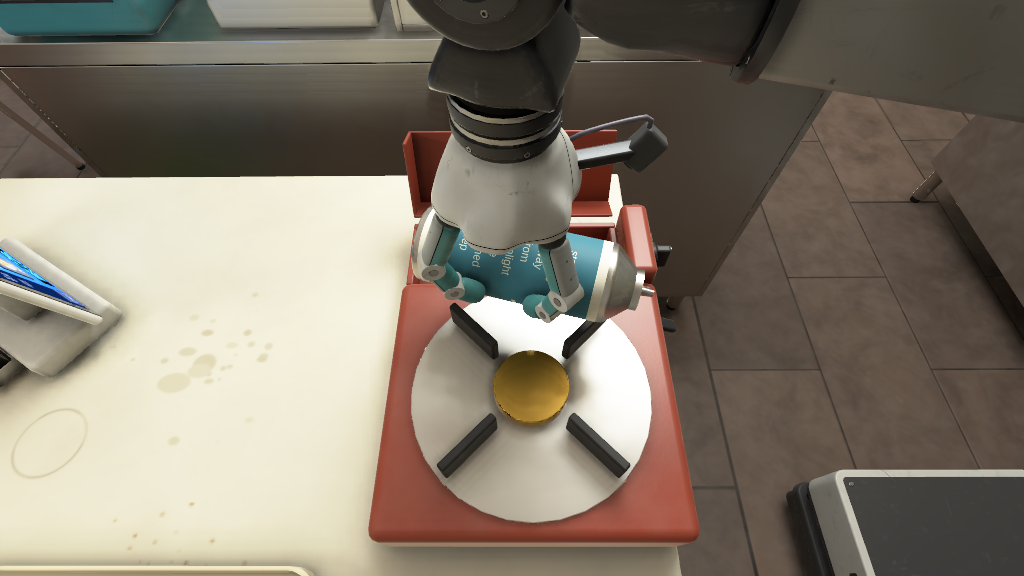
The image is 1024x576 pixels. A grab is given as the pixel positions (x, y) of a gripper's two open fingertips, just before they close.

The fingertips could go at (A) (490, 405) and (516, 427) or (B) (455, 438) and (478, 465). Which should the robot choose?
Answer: B

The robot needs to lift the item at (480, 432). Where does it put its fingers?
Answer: [[457, 435], [481, 462]]

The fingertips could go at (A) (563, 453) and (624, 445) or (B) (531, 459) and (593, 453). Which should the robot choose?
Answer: A

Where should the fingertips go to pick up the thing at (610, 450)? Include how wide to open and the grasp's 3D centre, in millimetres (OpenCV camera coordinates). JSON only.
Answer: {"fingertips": [[582, 461], [605, 435]], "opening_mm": 30, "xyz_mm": [70, 135, 405]}

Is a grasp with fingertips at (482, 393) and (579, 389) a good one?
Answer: Yes

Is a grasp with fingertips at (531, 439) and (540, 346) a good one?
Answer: Yes

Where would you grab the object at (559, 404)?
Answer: [[483, 385], [579, 393]]

